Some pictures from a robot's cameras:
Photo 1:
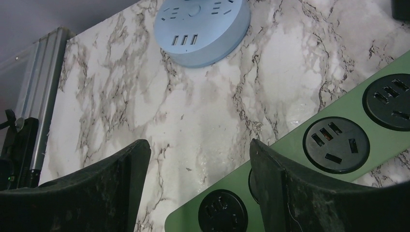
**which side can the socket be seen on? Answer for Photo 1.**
right

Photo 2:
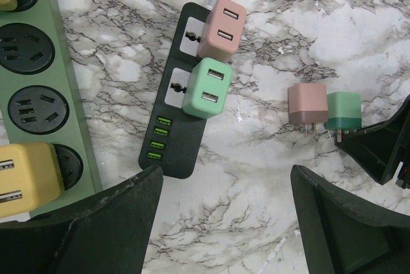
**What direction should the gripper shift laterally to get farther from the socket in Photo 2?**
right

